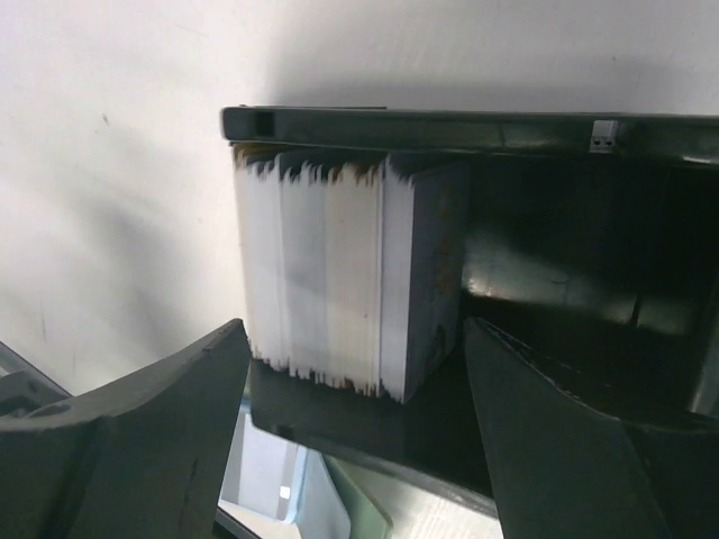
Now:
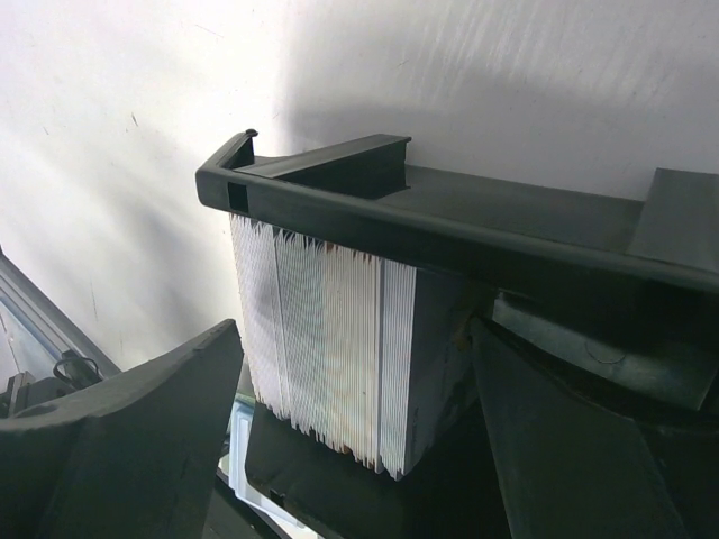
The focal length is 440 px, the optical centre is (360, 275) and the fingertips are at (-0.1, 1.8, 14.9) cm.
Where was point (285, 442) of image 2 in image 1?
[286, 389]
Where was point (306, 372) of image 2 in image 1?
[307, 313]
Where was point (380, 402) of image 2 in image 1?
[381, 323]
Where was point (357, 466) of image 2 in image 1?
[358, 398]
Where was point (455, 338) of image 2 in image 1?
[438, 280]
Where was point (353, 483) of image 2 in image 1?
[354, 413]
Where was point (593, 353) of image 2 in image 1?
[548, 275]
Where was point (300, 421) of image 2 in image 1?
[299, 366]
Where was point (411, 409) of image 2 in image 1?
[410, 329]
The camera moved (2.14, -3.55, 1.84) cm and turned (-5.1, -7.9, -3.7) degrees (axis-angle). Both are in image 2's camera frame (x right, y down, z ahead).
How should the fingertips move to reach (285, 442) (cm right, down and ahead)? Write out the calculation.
Match in image 1: (286, 389)
Lens distortion: small
With the camera's turn undone = (286, 389) rotated by (5.1, 7.9, 3.7) degrees = (342, 344)
Disparity in y = 344 - 442 = -98 px
Pixels from centre = 344 - 275 = 69 px
Depth = (focal length * move down - pixels from centre * move ahead) / disparity = (440 * (-3.55) - 69 * 1.84) / (-98) = (-1562 - 126.96) / (-98) = -1688.96 / (-98) = 17.2 cm
Right of the camera = (x - centre x) * depth / focal length = (285 - 360) * 17.2 / 440 = -2.9 cm
Down from the camera = (y - centre y) * depth / focal length = (442 - 275) * 17.2 / 440 = 6.5 cm
From the fingertips = (right, down, depth) - fingertips = (-2.9, 6.5, 17.2) - (-0.1, 1.8, 14.9) = (-2.8, 4.7, 2.3) cm
Between the fingers? no
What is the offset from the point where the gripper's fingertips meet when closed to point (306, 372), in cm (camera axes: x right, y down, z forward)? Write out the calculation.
Match in image 1: (307, 313)
Lens distortion: small
With the camera's turn undone = (307, 313) rotated by (5.1, 7.9, 3.7) degrees = (367, 272)
Disparity in y = 272 - 372 = -100 px
Pixels from centre = 272 - 275 = -3 px
Depth = (focal length * move down - pixels from centre * move ahead) / disparity = (440 * (-3.55) - (-3) * 1.84) / (-100) = (-1562 - (-5.52)) / (-100) = -1556.48 / (-100) = 15.6 cm
Right of the camera = (x - centre x) * depth / focal length = (306 - 360) * 15.6 / 440 = -1.9 cm
Down from the camera = (y - centre y) * depth / focal length = (372 - 275) * 15.6 / 440 = 3.4 cm
From the fingertips = (right, down, depth) - fingertips = (-1.9, 3.4, 15.6) - (-0.1, 1.8, 14.9) = (-1.8, 1.6, 0.7) cm
Between the fingers? maybe
